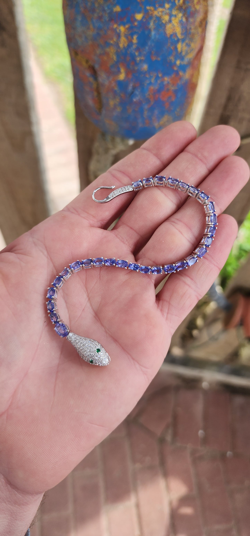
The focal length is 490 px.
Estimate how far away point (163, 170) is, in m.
0.258
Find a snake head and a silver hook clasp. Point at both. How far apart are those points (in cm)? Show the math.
Snake head: pixel (89, 350), depth: about 21.7 cm
Silver hook clasp: pixel (112, 193), depth: about 25.3 cm
Offset across the image: about 7.5 cm
Depth offset = 25.3 - 21.7 = 3.6 cm
Distance = sqrt(offset across the image^2 + depth offset^2) = sqrt(7.5^2 + 3.6^2) = 8.3 cm
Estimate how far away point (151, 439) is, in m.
0.350
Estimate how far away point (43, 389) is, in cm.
21.6
